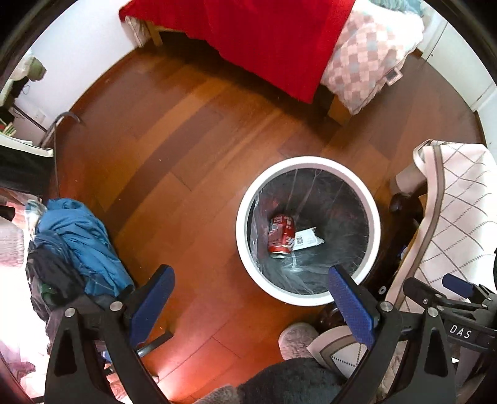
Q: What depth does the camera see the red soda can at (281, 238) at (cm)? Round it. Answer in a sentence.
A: Seen from the camera, the red soda can at (281, 238) lies at a depth of 46 cm.
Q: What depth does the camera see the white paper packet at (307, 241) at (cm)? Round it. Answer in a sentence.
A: Seen from the camera, the white paper packet at (307, 241) lies at a depth of 46 cm.
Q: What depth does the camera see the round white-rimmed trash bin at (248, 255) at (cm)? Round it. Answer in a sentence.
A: Seen from the camera, the round white-rimmed trash bin at (248, 255) lies at a depth of 28 cm.
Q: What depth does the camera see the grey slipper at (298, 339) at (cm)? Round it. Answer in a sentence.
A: Seen from the camera, the grey slipper at (298, 339) lies at a depth of 42 cm.
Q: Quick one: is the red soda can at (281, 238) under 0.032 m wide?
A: Nope.
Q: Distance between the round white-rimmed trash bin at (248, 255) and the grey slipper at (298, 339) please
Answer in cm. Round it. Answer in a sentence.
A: The estimated distance from the grey slipper at (298, 339) to the round white-rimmed trash bin at (248, 255) is 34 cm.
